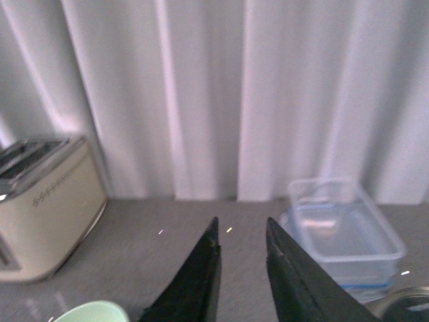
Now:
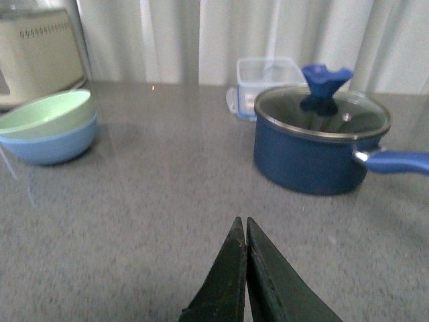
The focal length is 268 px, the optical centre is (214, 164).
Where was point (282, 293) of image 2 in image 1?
on the gripper
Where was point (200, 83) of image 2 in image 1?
[241, 200]
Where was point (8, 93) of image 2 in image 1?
[20, 269]
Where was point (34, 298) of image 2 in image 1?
out of view
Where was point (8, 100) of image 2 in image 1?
[20, 275]
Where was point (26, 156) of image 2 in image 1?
out of view
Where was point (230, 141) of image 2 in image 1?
out of view
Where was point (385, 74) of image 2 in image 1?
out of view
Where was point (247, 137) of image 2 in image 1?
out of view
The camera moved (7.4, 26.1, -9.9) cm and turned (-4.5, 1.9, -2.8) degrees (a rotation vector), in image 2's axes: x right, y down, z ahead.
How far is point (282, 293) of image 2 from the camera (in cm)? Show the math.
Match in image 1: it moves with the camera, so can't triangulate
Estimated depth ≈ 6.4 cm
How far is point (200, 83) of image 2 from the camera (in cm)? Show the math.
Match in image 1: (241, 200)
Lens distortion: small
Without the rotation = (241, 200) rotated by (4.5, -1.9, 2.8) degrees = (231, 180)
Shift in y = 180 − 83 = 97 px
Pixels from centre = 180 − 164 = 16 px
Depth = (focal length × move down − pixels from centre × move ahead) ÷ shift = (268 × 26.1 − 16 × (-9.9)) ÷ 97 = (6994.8 − (-158.4)) ÷ 97 = 7153.2 ÷ 97 = 73.7 cm
